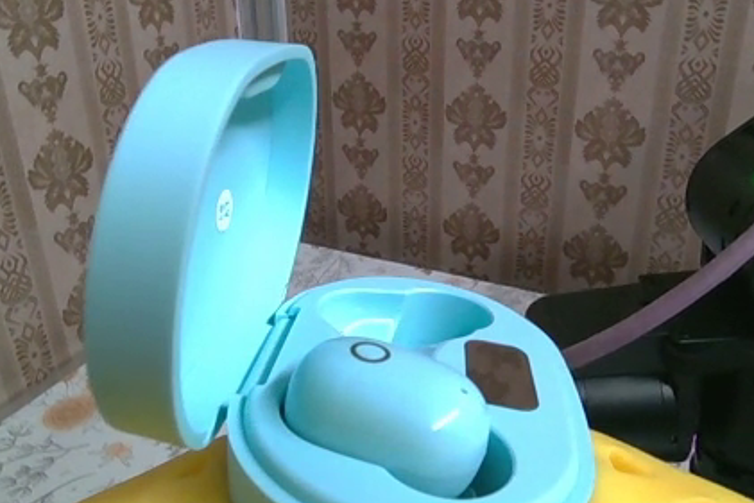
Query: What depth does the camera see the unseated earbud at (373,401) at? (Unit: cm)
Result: 7 cm
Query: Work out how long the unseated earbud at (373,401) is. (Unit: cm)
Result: 2 cm
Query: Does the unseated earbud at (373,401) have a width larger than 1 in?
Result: no
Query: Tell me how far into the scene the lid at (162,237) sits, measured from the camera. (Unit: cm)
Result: 6 cm
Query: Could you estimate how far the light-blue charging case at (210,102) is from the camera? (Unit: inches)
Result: 3 in
